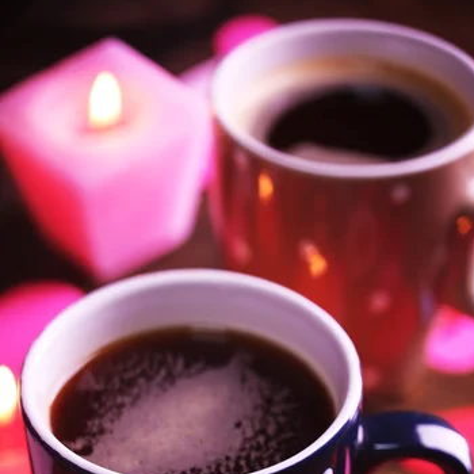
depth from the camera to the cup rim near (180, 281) 41.8 centimetres
